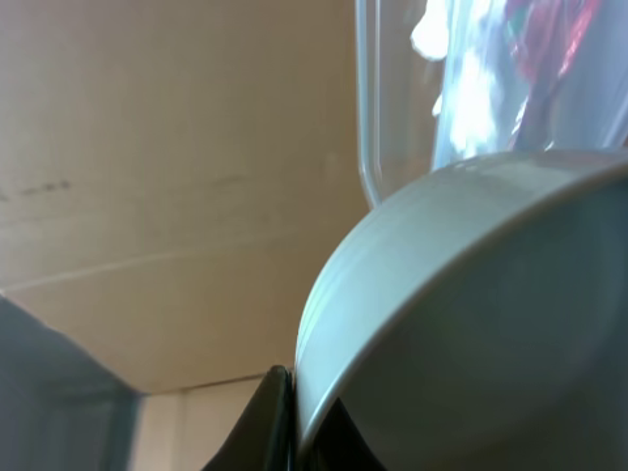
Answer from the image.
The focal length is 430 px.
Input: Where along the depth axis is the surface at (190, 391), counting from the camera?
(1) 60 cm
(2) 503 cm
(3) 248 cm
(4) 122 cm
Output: 4
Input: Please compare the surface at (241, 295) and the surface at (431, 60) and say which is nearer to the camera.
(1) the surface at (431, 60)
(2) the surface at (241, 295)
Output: 1
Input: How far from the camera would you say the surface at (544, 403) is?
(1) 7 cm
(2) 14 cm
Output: 2
